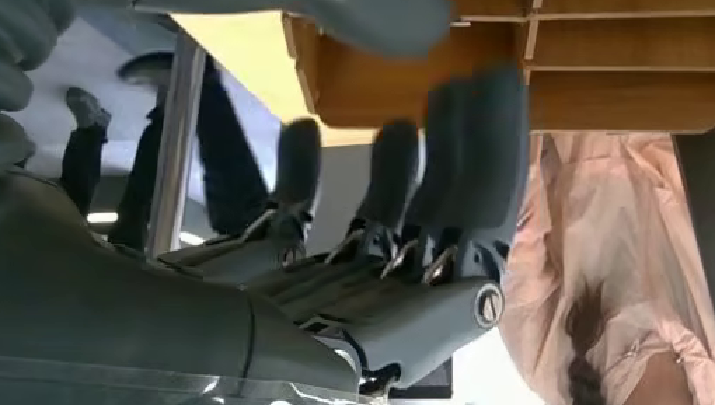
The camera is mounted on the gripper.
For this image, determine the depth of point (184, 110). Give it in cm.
157.0 cm
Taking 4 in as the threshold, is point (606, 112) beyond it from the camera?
yes
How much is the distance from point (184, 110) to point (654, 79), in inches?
56.3 in
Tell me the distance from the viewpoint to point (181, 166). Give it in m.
1.530 m
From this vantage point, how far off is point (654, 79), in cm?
26.9 cm
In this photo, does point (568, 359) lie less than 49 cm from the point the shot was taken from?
no
